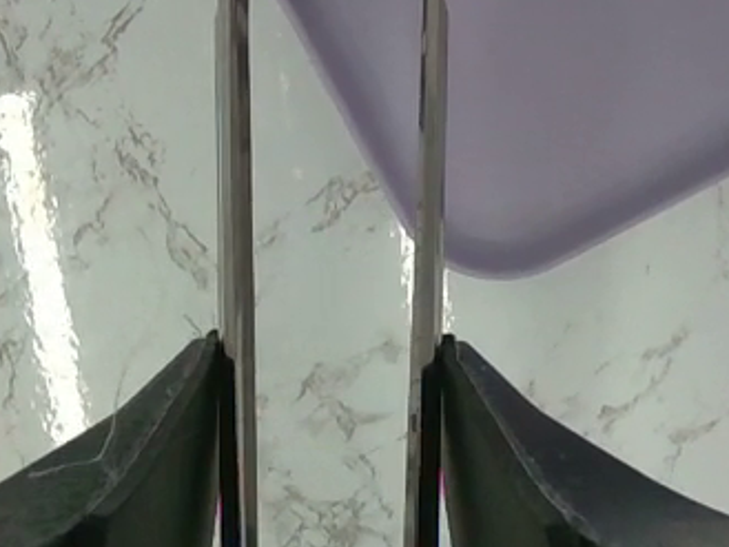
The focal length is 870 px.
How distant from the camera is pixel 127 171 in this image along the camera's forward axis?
10.42 inches

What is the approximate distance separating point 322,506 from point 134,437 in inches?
8.30

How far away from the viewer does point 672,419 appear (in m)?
0.30

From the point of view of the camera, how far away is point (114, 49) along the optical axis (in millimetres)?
254

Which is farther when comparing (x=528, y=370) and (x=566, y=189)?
(x=528, y=370)

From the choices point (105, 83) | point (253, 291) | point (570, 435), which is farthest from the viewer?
point (253, 291)

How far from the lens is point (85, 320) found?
278mm

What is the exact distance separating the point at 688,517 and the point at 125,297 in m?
0.23

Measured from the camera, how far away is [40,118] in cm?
25.9

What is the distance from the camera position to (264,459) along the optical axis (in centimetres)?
29.5

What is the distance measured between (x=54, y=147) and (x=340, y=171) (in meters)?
0.09

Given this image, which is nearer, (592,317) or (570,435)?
(570,435)

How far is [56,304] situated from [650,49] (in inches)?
7.88

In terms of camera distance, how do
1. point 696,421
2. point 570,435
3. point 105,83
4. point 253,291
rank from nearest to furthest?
point 570,435
point 105,83
point 253,291
point 696,421

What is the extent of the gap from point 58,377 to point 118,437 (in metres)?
0.20

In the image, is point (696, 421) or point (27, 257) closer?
point (27, 257)

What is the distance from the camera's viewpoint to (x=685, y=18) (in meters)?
0.26

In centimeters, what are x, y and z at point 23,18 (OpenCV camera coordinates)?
(-10.1, -7.6, 25.0)

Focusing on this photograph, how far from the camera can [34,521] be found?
0.07 m

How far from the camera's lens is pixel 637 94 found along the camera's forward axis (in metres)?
0.26

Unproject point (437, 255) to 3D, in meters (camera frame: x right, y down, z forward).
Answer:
(0.023, -0.006, 0.274)

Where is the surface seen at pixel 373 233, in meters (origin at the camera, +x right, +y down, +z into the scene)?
(0.003, -0.013, 0.274)

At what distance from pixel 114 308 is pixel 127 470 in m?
0.20
